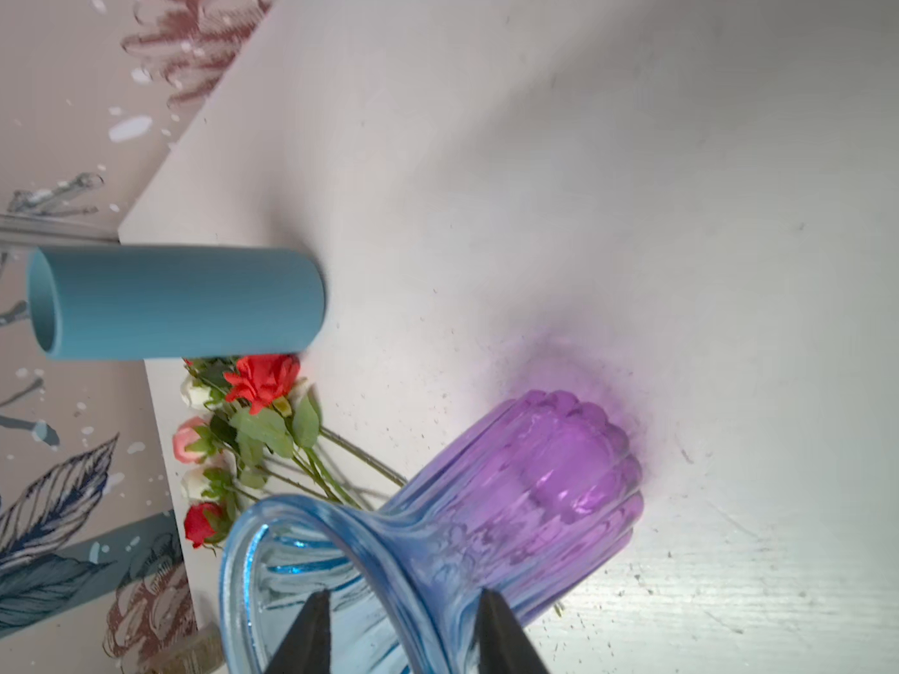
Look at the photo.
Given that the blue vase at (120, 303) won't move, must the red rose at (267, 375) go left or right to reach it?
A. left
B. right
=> A. left
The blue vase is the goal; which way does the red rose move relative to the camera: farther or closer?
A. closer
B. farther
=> A. closer
